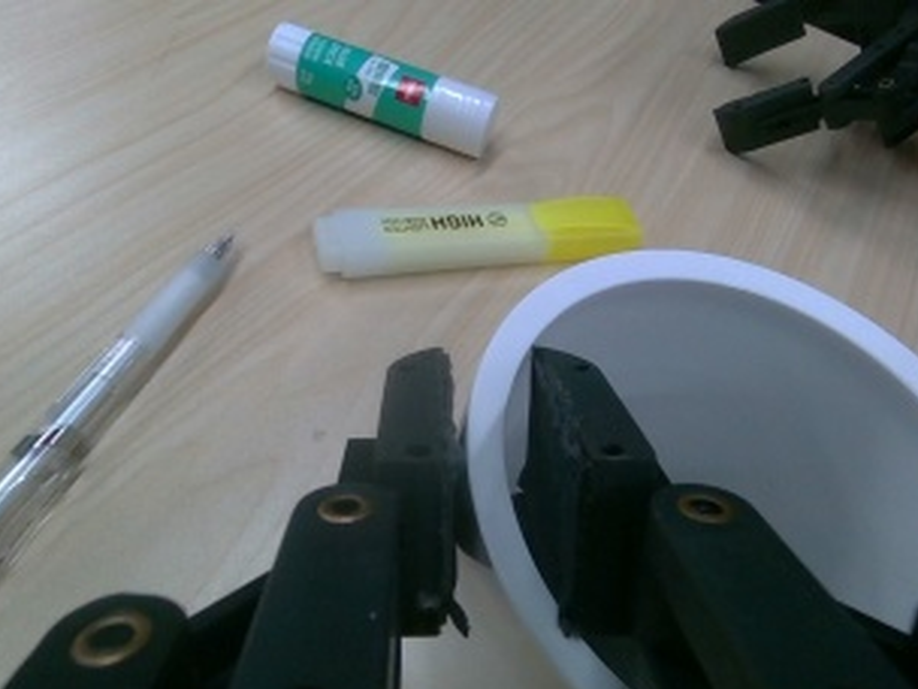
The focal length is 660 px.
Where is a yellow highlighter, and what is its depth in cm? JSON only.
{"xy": [375, 243], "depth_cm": 22.0}
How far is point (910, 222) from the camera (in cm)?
30.1
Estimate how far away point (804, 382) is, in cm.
11.5
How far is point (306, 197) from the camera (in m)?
0.245
